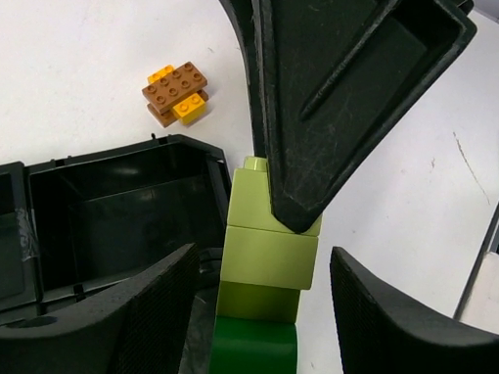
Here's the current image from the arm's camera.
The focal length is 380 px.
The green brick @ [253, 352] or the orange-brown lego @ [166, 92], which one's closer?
The green brick
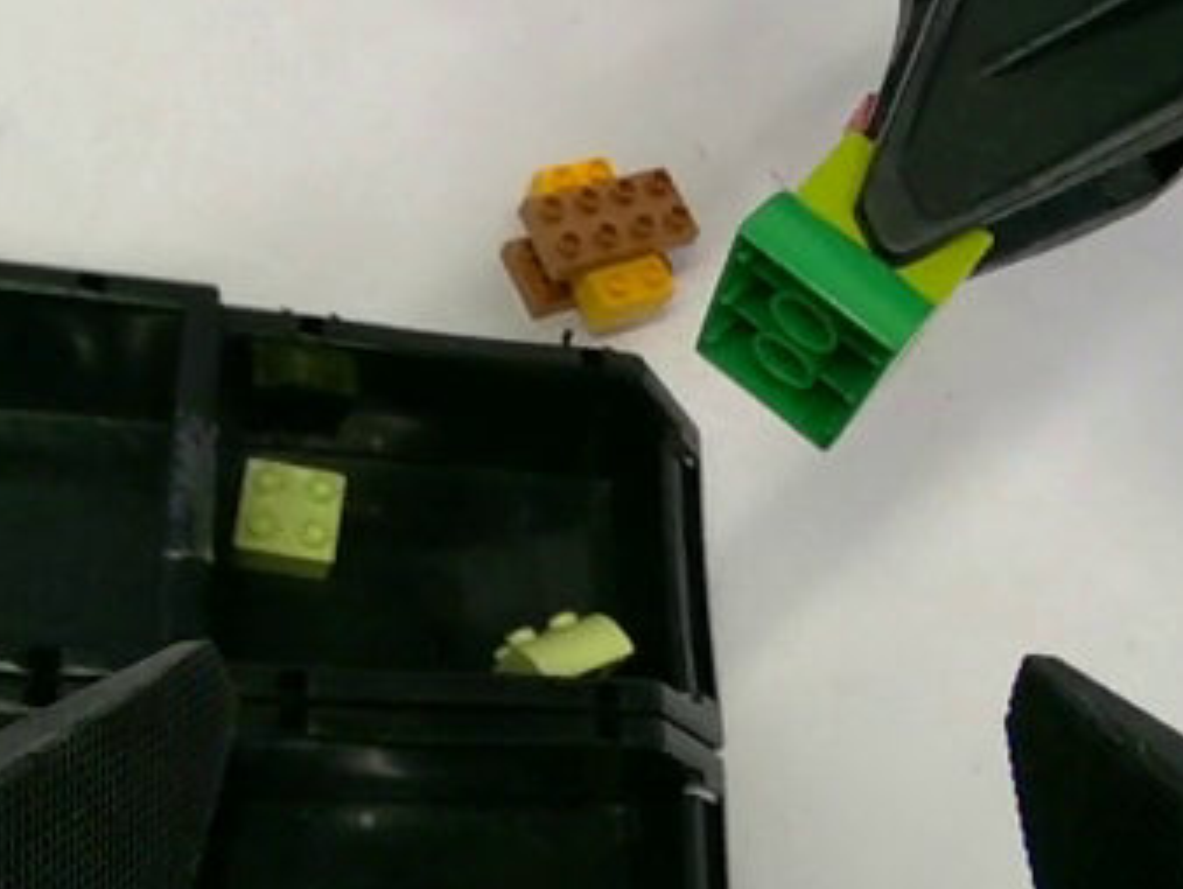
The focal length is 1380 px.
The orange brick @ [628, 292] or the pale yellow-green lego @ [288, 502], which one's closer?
The pale yellow-green lego
